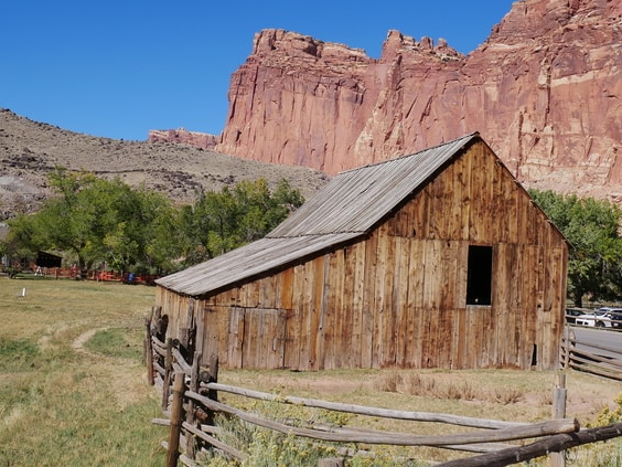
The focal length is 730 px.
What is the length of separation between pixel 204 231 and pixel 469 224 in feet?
124

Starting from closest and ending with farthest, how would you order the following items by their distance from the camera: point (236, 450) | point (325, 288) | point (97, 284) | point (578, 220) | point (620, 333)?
point (236, 450), point (325, 288), point (620, 333), point (578, 220), point (97, 284)

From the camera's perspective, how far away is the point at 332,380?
655 inches

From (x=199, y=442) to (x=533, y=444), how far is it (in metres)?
4.69

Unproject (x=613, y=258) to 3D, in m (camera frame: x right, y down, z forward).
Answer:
(19.02, 1.59, 46.07)

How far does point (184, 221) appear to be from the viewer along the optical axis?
56275 millimetres

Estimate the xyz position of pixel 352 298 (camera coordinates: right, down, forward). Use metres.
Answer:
(1.03, 1.62, 18.35)

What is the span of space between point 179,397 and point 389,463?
307 cm

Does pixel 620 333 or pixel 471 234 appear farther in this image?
pixel 620 333

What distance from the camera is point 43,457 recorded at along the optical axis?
31.2 ft

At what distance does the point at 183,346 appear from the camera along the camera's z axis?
1066 centimetres

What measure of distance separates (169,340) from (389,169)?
13376 mm

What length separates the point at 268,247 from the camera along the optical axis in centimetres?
2332

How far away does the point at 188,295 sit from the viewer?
1754 centimetres

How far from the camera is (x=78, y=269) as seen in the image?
66659 millimetres

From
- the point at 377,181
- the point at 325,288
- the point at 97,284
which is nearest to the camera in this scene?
the point at 325,288

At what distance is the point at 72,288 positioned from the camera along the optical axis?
4998cm

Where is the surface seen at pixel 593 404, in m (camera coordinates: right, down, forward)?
(5.51, 3.33, 14.40)

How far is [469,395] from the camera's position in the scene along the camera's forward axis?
14.7 meters

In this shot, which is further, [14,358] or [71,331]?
[71,331]

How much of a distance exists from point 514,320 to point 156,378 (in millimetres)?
9895

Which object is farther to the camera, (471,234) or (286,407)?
(471,234)

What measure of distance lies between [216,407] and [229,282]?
8802mm
